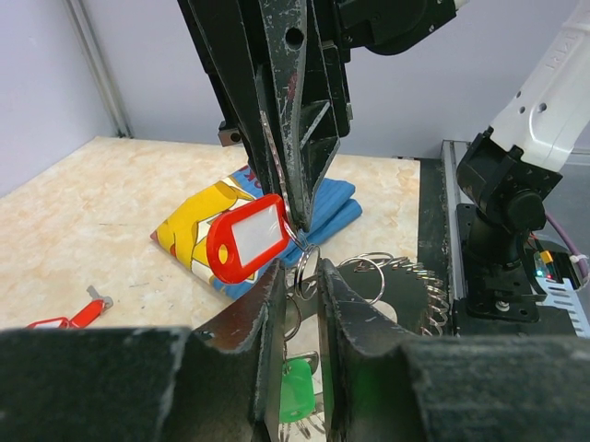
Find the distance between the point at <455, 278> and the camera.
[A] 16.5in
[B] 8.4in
A

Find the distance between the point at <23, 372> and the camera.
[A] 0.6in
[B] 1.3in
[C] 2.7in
B

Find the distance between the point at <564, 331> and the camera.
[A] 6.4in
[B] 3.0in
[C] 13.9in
C

